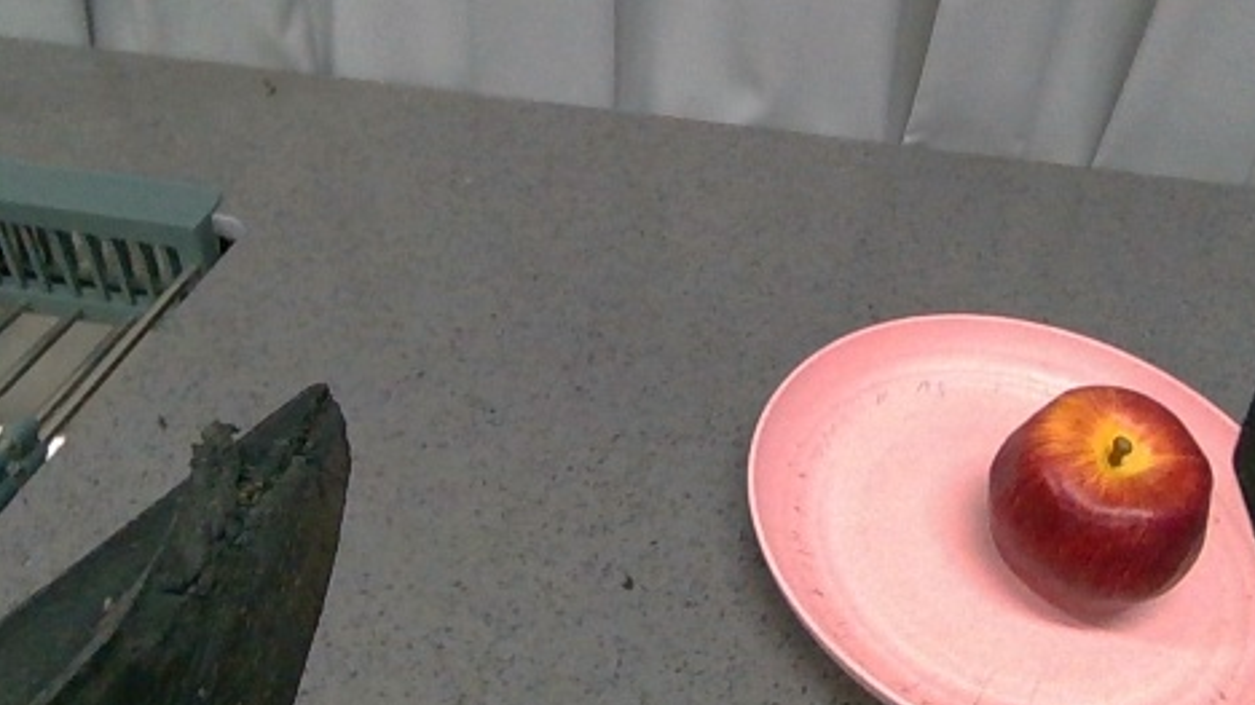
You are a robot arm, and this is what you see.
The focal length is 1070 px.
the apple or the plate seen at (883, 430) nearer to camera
the apple
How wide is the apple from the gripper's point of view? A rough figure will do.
0.08m
